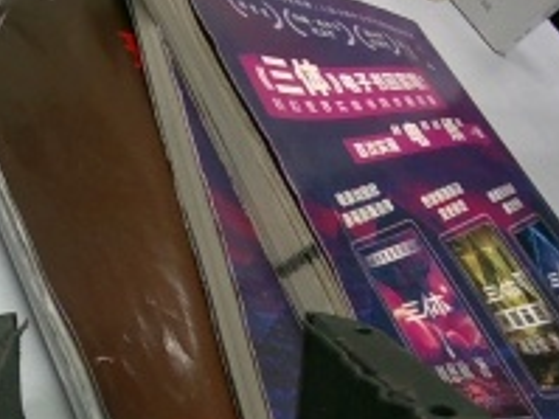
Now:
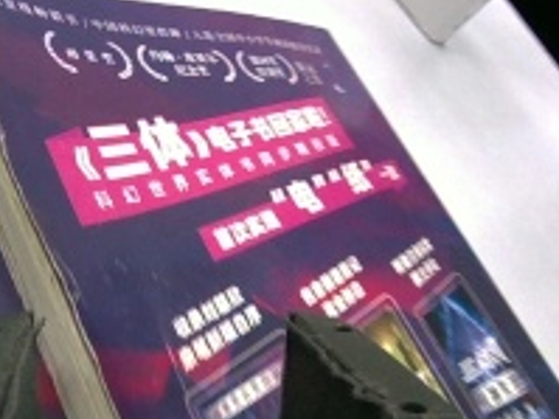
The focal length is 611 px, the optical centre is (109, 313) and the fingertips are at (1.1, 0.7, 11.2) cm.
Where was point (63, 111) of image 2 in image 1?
[243, 40]
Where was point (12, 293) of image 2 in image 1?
[218, 160]
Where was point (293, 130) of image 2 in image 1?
[402, 87]
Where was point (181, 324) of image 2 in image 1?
[340, 198]
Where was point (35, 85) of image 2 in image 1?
[224, 19]
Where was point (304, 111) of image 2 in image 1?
[408, 75]
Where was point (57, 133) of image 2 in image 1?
[243, 54]
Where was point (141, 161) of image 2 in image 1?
[298, 86]
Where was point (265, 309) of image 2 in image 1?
[396, 203]
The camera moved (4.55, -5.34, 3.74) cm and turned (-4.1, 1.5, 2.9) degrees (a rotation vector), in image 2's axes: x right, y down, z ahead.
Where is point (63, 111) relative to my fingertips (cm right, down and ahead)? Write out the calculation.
Same point in image 1: (243, 40)
Lens distortion: small
Without the rotation = (243, 40) rotated by (4.1, -1.5, -2.9) degrees = (215, -19)
Shift in x = 215 - 63 = 152 px
Pixels from centre = 215 - 109 = 106 px
Depth = (focal length * move right - pixels from centre * move ahead) / shift = (611 * 4.55 - 106 * 3.74) / 152 = (2780.05 - 396.44) / 152 = 2383.61 / 152 = 15.7 cm
Right of the camera = (x - centre x) * depth / focal length = (63 - 109) * 15.7 / 611 = -1.2 cm
Down from the camera = (y - centre y) * depth / focal length = (111 - 313) * 15.7 / 611 = -5.2 cm
From the fingertips = (right, down, depth) - fingertips = (-1.2, -5.2, 15.7) - (1.1, 0.7, 11.2) = (-2.3, -5.9, 4.5) cm
Would the fingertips close on that exact spot? no
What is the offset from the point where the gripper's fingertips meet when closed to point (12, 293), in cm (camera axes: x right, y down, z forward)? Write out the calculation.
Same point in image 1: (218, 160)
Lens distortion: small
Without the rotation = (218, 160) rotated by (4.1, -1.5, -2.9) degrees = (195, 108)
Shift in y = 108 - 293 = -185 px
Pixels from centre = 108 - 313 = -205 px
Depth = (focal length * move down - pixels from centre * move ahead) / shift = (611 * (-5.34) - (-205) * 3.74) / (-185) = (-3262.74 - (-766.7)) / (-185) = -2496.04 / (-185) = 13.5 cm
Right of the camera = (x - centre x) * depth / focal length = (12 - 109) * 13.5 / 611 = -2.1 cm
Down from the camera = (y - centre y) * depth / focal length = (293 - 313) * 13.5 / 611 = -0.4 cm
From the fingertips = (right, down, depth) - fingertips = (-2.1, -0.4, 13.5) - (1.1, 0.7, 11.2) = (-3.2, -1.1, 2.3) cm
Would the fingertips close on that exact spot? no
